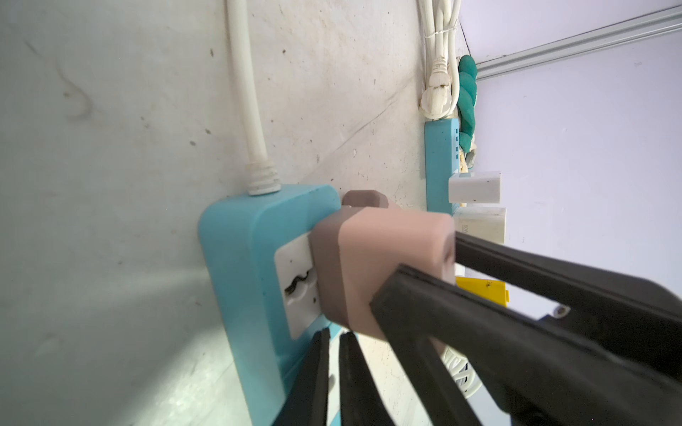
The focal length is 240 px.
(1) tool tip to the blue power strip at (247, 225), in tool frame
Report lengths in centimetres.
Solution: 2.7 to the left, then 5.1 up, then 0.0 forward
